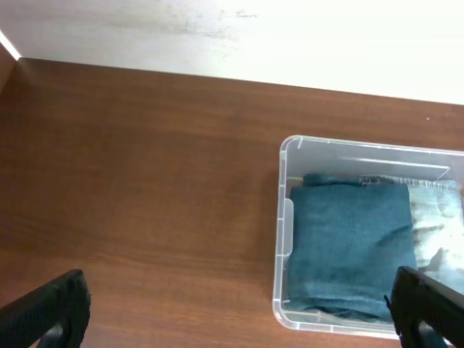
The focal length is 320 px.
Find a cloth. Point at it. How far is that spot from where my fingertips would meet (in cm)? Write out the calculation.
Where the fingertips would meet: pixel (241, 285), depth ≈ 9.5 cm
Cloth: pixel (353, 245), depth ≈ 47.7 cm
Ahead = object depth - fingertip depth = 47.7 - 9.5 = 38.2 cm
Right of the fingertips ≈ 16.6 cm
Down from the fingertips ≈ 7.3 cm
Straight-line distance = √(ahead² + right² + down²) = √(38.2² + 16.6² + 7.3²) = 42.3 cm
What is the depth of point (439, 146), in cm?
64.9
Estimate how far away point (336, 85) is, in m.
0.688
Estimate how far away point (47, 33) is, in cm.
64.4
